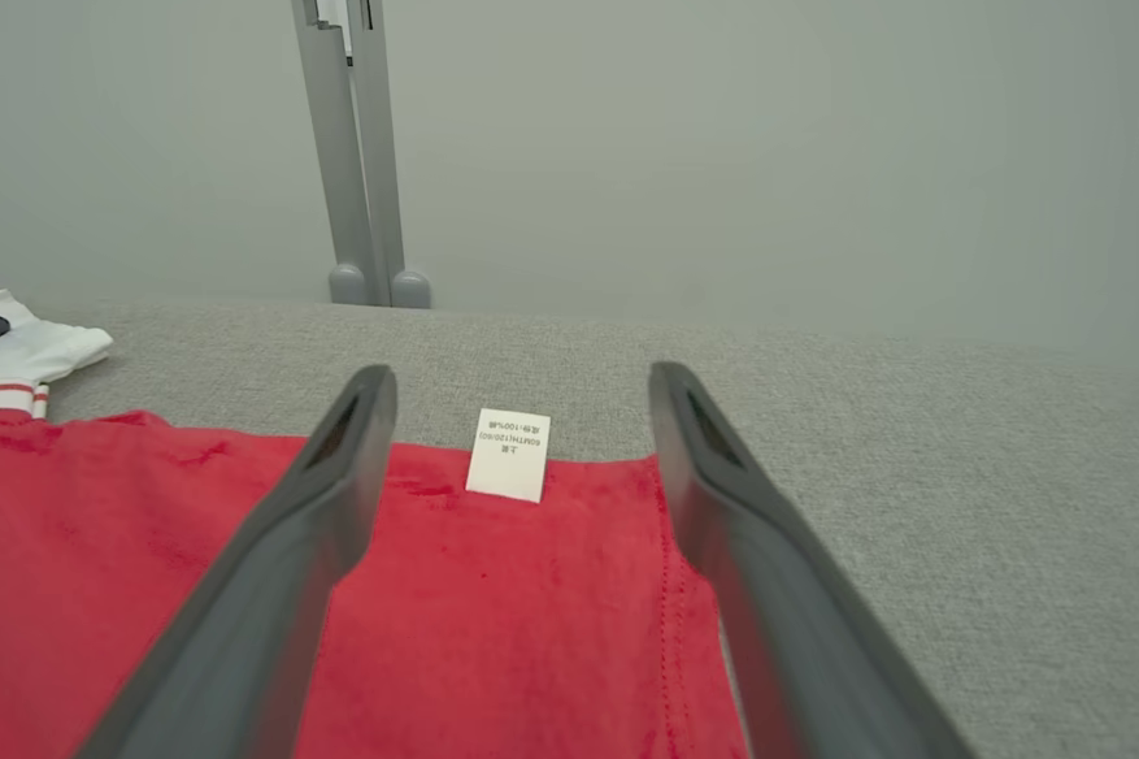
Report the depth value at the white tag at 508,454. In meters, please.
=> 0.233 meters.
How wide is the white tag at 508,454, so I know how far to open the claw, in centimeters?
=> 2.7 centimeters.
